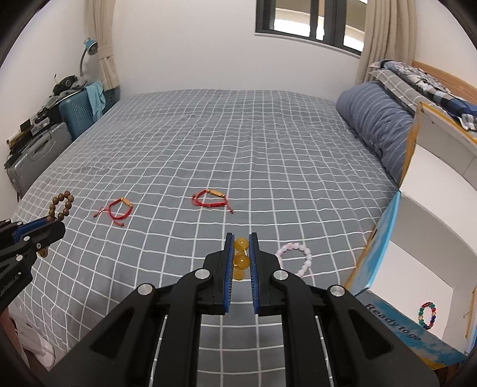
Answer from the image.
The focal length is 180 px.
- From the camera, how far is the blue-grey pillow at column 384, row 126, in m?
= 0.520
